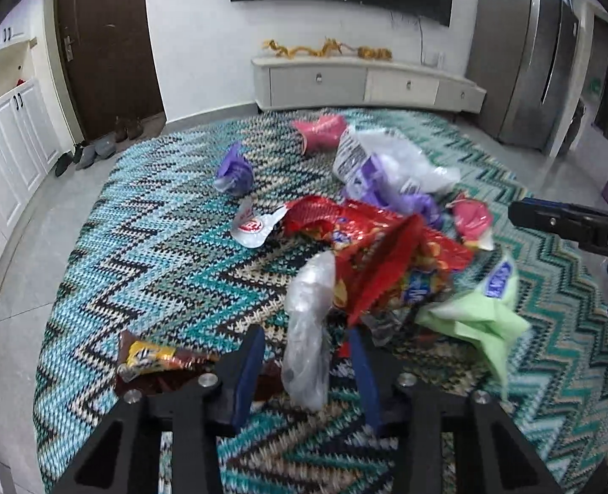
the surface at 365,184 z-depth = 17.5 cm.
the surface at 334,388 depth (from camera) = 13.0 cm.
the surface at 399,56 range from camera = 144.5 cm.
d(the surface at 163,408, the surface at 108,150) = 203.8 cm.
